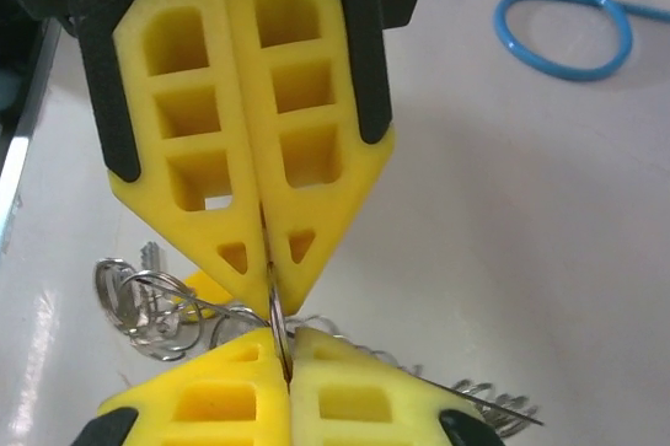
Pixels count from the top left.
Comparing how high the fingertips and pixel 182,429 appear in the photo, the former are higher.
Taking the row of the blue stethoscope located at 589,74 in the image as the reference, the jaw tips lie below it.
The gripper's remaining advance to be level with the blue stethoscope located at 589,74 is 29.6 centimeters.
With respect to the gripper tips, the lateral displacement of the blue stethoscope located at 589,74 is 23.0 centimeters to the right.
